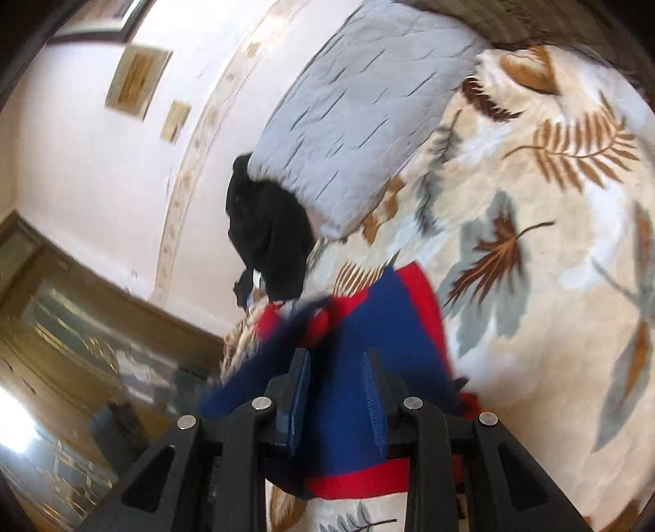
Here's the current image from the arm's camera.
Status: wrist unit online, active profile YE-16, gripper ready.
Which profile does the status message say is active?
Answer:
Profile YE-16.
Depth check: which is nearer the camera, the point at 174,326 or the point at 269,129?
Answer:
The point at 269,129
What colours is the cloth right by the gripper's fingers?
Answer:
The cloth is dark blue and red.
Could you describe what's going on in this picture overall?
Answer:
A black two-fingered gripper is reaching over a bed covered with leaf-patterned fabric, with a piece of cloth at its jaws. A pillow and some dark fabric lie further back near the wall. The view is tilted, with framed pictures on the wall and a wooden piece of furniture off to the left.
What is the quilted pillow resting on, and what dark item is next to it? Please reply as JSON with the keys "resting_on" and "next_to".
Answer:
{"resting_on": "bed", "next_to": "black cloth"}
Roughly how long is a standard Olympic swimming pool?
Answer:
An Olympic swimming pool is 50 metres long.
